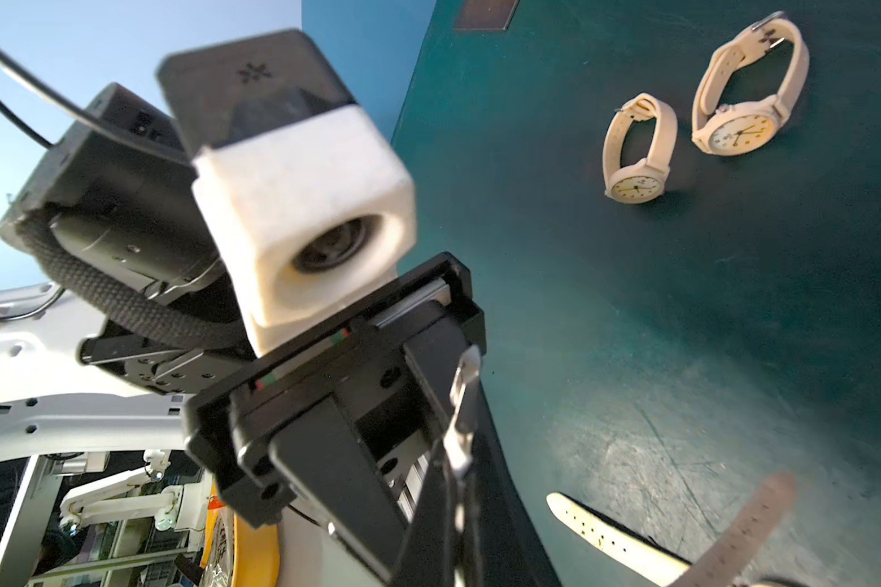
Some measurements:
### Width of the cream watch near (732, 130) greater than 9 centimeters? Reply YES or NO.
NO

### Along the viewing direction, how far away is the smaller looped watch near (635, 183) in centimeters? Tell me briefly.
Looks like 23.9 centimeters.

### From where this photo was taken, how far away is the white strap near (770, 31) in centimeters? Tell me briefly.
I'd say 20.9 centimeters.

### Give an estimate of the distance between the smaller looped watch near (635, 183) and the cream watch near (732, 130). [centimeters] Tell me briefly.
Best guess: 5.4 centimeters.

